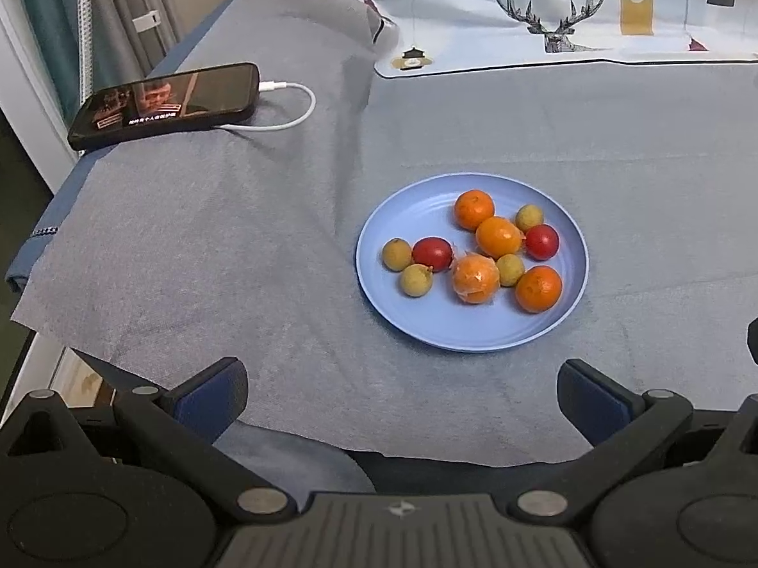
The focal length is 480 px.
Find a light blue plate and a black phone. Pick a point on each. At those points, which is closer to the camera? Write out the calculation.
Light blue plate: at (420, 210), depth ~ 45.8 cm
Black phone: at (189, 101), depth ~ 33.6 cm
Depths: 33.6 < 45.8
Closer to the camera: black phone
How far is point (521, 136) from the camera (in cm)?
54.8
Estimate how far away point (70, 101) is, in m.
0.774
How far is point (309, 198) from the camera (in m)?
0.392
